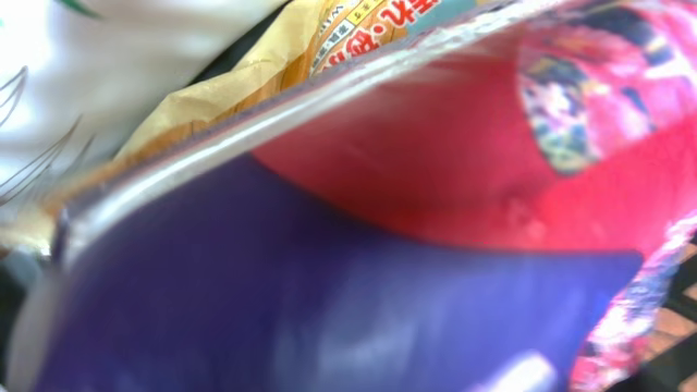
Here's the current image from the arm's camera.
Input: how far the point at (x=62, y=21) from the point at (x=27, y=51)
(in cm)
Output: 0.9
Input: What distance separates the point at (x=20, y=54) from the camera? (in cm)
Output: 7.0
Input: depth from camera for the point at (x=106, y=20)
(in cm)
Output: 7.7
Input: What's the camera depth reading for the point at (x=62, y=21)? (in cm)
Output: 7.0
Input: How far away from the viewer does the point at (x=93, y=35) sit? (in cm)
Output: 7.7
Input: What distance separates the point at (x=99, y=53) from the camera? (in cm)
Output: 8.2
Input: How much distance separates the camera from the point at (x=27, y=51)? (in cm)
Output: 7.0
